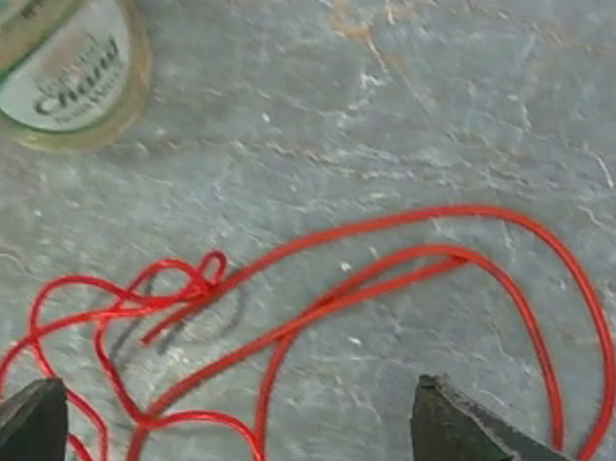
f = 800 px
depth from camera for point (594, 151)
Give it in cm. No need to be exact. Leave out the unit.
28
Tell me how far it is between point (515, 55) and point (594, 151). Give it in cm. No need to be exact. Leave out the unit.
4
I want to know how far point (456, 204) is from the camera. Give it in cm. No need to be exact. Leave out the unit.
28
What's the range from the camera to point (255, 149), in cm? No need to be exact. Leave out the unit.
29
